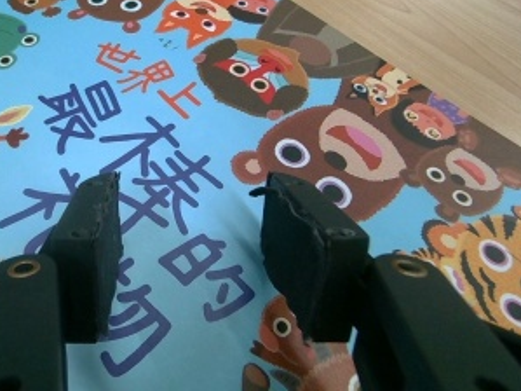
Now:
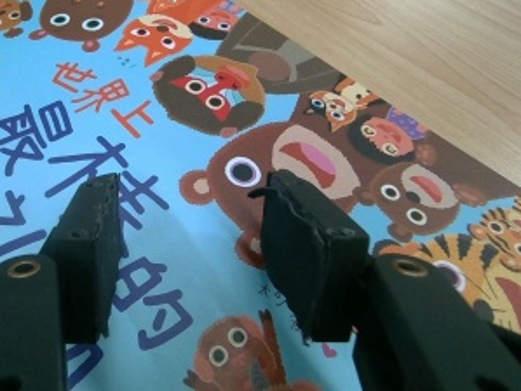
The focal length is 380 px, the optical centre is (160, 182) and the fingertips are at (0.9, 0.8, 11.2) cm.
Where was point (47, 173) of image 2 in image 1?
[100, 152]
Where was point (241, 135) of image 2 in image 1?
[287, 117]
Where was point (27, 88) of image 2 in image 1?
[70, 67]
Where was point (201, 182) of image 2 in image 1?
[252, 162]
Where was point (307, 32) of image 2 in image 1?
[338, 18]
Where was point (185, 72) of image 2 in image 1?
[228, 55]
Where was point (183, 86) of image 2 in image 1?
[227, 68]
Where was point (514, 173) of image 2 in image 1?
out of view
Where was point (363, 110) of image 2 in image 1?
[404, 95]
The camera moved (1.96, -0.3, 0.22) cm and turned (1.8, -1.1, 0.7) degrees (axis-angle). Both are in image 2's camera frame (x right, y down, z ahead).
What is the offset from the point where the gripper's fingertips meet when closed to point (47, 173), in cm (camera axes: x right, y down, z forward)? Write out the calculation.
Match in image 1: (100, 152)
Lens distortion: small
Corrected for the turn = (100, 152) rotated by (-1.8, 1.1, -0.7) degrees = (107, 165)
Parallax in x = 107 - 47 = 60 px
Pixels from centre = 107 - 160 = -53 px
Depth = (focal length · move right - pixels from centre · move ahead) / parallax = (380 · 1.96 - (-53) · 0.22) / 60 = (744.8 - (-11.66)) / 60 = 756.46 / 60 = 12.6 cm
Right of the camera = (x - centre x) · depth / focal length = (47 - 160) · 12.6 / 380 = -3.7 cm
Down from the camera = (y - centre y) · depth / focal length = (173 - 182) · 12.6 / 380 = -0.3 cm
Offset = (right, down, depth) - fingertips = (-3.7, -0.3, 12.6) - (0.9, 0.8, 11.2) = (-4.6, -1.1, 1.4) cm
Would closing now pinch that exact spot? no
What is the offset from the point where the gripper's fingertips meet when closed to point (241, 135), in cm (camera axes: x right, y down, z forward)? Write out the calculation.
Match in image 1: (287, 117)
Lens distortion: small
Corrected for the turn = (287, 117) rotated by (-1.8, 1.1, -0.7) degrees = (294, 127)
Parallax in x = 294 - 241 = 53 px
Pixels from centre = 294 - 160 = 134 px
Depth = (focal length · move right - pixels from centre · move ahead) / parallax = (380 · 1.96 - 134 · 0.22) / 53 = (744.8 - 29.48) / 53 = 715.32 / 53 = 13.5 cm
Right of the camera = (x - centre x) · depth / focal length = (241 - 160) · 13.5 / 380 = 2.9 cm
Down from the camera = (y - centre y) · depth / focal length = (135 - 182) · 13.5 / 380 = -1.7 cm
Offset = (right, down, depth) - fingertips = (2.9, -1.7, 13.5) - (0.9, 0.8, 11.2) = (2.0, -2.5, 2.3) cm
Would closing now pinch that exact spot? no
